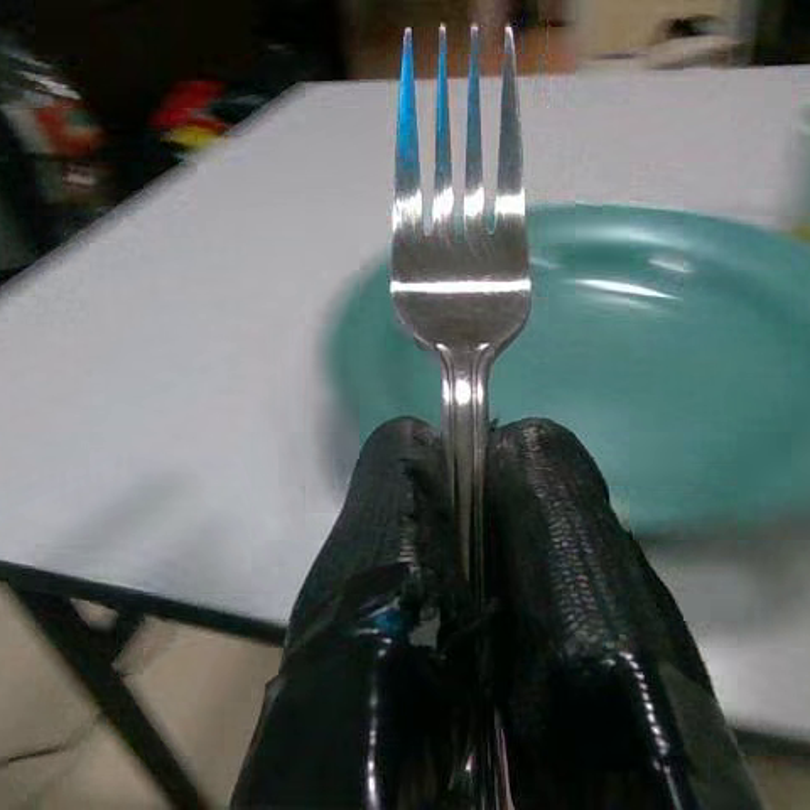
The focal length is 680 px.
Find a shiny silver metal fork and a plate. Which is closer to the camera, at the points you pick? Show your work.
Shiny silver metal fork: pixel (459, 270), depth: about 11.6 cm
Plate: pixel (723, 358), depth: about 28.2 cm
Comparison: 11.6 < 28.2
Answer: shiny silver metal fork
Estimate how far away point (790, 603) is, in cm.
20.2
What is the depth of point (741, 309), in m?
0.30
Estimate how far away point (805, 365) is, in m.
0.26
